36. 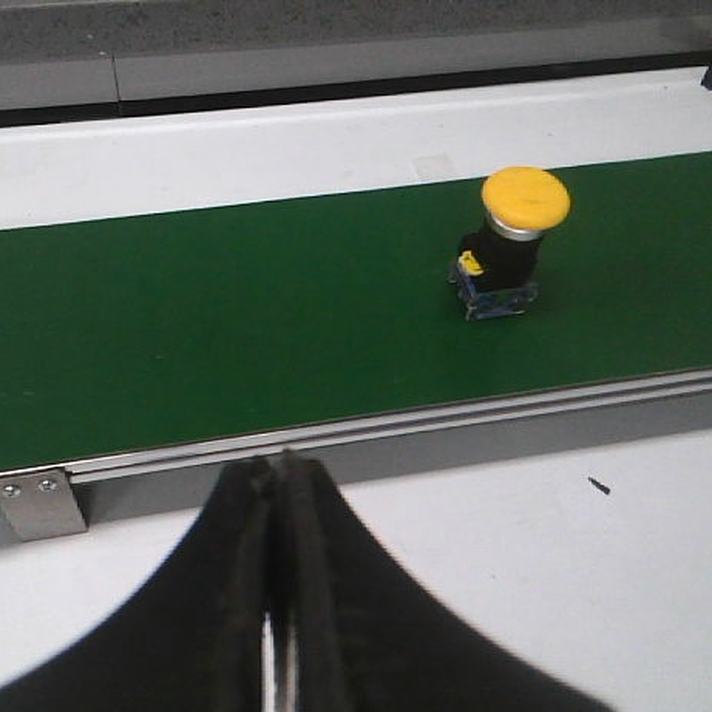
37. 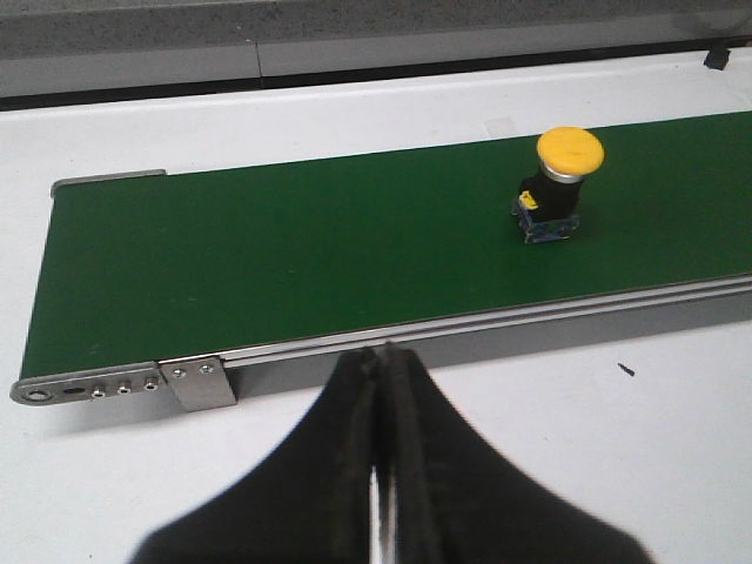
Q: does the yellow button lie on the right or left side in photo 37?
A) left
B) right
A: B) right
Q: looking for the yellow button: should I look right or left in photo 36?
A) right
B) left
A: A) right
